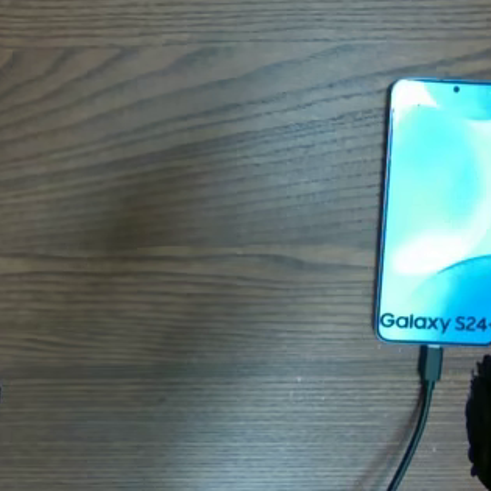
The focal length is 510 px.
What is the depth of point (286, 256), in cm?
30.9
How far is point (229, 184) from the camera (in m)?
0.306
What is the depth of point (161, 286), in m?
0.310
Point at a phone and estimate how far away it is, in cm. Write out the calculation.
Position in the image: (452, 117)
Opposite edges: (437, 343), (455, 82)
Apparent size = sqrt((455 - 437)^2 + (343 - 82)^2) = 262 px
Physical size ≈ 15.6 cm
Distance from the camera = focal length * physical size / apparent size = 510 * 15.6 / 262 = 30.4 cm
